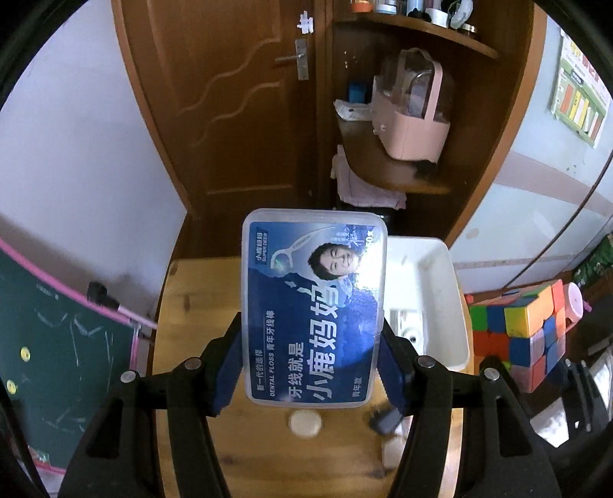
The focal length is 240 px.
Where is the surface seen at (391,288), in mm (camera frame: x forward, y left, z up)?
(434, -163, -62)

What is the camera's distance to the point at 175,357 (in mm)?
365

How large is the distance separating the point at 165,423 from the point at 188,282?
0.984ft

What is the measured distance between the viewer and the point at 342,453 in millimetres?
276

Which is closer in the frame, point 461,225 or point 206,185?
point 461,225

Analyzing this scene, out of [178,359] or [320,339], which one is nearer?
[320,339]

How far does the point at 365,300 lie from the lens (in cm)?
8.6

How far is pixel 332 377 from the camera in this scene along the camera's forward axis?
0.284 ft

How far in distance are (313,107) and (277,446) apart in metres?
1.114

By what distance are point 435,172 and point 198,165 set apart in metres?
1.110

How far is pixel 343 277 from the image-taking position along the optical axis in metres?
0.085

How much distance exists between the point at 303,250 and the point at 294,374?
5.0cm

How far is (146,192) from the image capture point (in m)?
0.921

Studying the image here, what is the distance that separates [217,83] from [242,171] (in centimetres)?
50.4

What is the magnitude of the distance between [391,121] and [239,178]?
35.56 inches

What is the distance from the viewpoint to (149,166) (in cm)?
91.9

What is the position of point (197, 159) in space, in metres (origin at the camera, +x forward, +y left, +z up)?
(1.061, 0.577, 0.506)

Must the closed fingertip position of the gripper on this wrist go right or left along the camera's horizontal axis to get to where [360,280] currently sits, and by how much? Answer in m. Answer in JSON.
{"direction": "right", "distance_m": 0.020}

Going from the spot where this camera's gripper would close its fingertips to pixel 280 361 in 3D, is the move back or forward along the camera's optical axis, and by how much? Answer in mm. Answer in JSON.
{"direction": "back", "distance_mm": 44}

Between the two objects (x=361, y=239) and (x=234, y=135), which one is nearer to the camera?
(x=361, y=239)

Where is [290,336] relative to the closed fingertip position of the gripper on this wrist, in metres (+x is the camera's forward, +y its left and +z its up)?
(-0.045, 0.006, 0.004)

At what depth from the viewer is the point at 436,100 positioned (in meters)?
0.419

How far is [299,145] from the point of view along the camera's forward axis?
1041 mm

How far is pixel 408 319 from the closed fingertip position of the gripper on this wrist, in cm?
31.3

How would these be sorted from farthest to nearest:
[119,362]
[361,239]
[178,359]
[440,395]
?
[119,362], [178,359], [361,239], [440,395]

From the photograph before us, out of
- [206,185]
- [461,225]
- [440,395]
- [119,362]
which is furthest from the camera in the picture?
[206,185]

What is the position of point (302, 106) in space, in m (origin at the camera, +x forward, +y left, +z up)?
(0.867, 0.021, 0.643)
